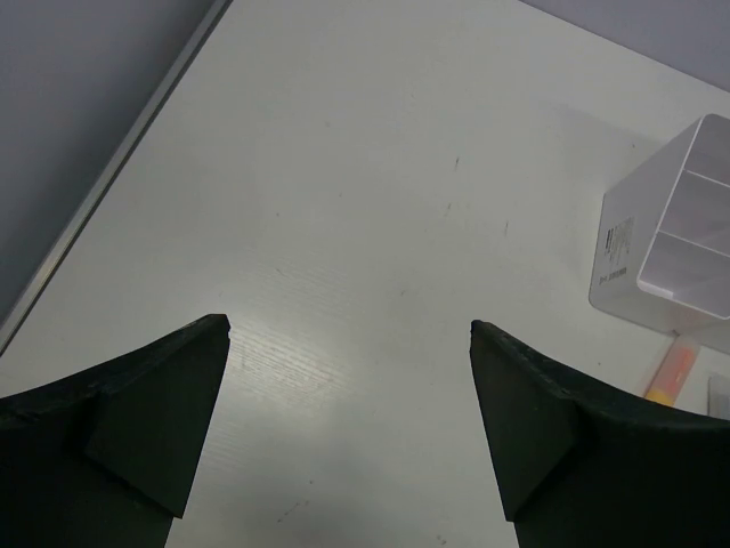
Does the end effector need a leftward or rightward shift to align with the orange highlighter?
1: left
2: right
2
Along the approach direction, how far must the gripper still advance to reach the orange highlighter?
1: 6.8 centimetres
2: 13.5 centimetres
2
